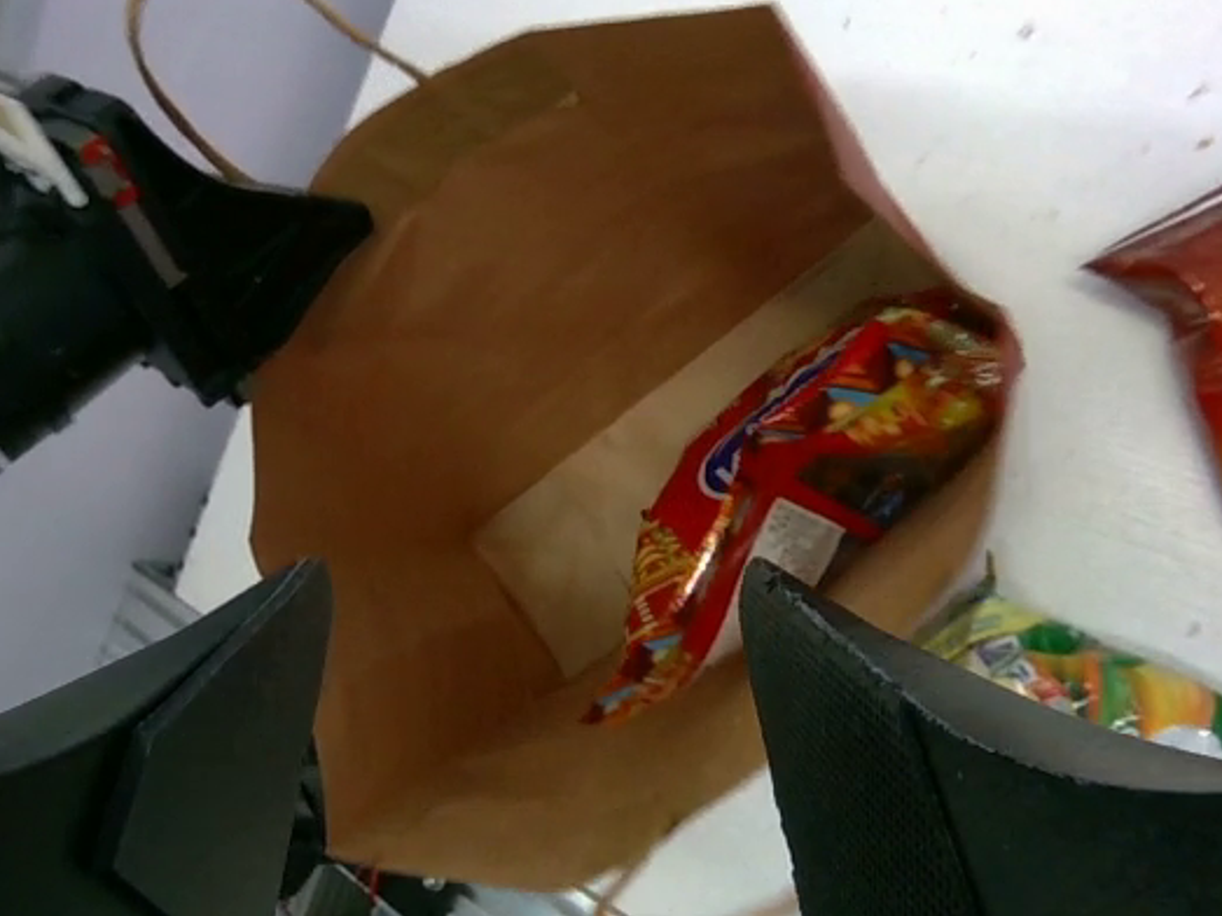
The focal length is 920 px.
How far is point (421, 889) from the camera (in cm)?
57.7
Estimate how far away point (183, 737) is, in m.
0.088
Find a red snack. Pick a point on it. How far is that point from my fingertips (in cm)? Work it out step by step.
Where the fingertips would meet: pixel (528, 560), depth: about 14.9 cm
Red snack: pixel (870, 417), depth: about 32.0 cm
Ahead = object depth - fingertip depth = 32.0 - 14.9 = 17.1 cm
Right of the fingertips: about 11.8 cm
Down from the fingertips: about -2.9 cm
Total distance = sqrt(ahead^2 + right^2 + down^2) = sqrt(17.1^2 + 11.8^2 + (-2.9)^2) = 21.0 cm
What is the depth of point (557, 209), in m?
0.399
